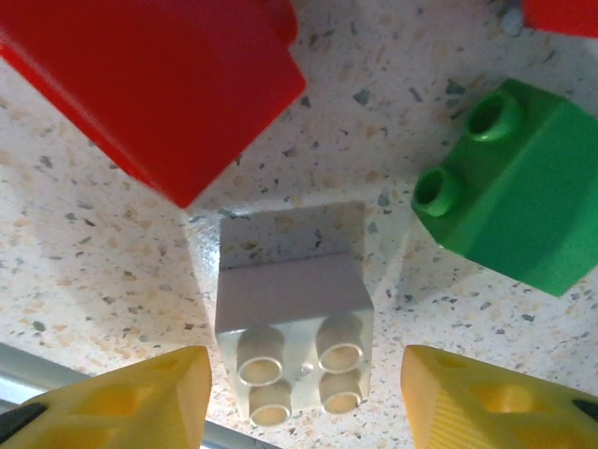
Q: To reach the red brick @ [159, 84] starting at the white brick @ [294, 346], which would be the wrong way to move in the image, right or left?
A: right
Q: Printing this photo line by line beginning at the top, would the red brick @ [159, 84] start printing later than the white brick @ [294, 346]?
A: no
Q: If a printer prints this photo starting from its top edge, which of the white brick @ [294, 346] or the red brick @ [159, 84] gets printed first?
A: the red brick
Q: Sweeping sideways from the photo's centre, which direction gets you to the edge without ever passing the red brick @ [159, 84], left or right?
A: right
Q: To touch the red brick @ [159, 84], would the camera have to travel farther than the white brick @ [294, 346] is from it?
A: no
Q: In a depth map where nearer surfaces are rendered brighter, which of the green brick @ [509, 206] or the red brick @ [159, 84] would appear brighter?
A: the red brick
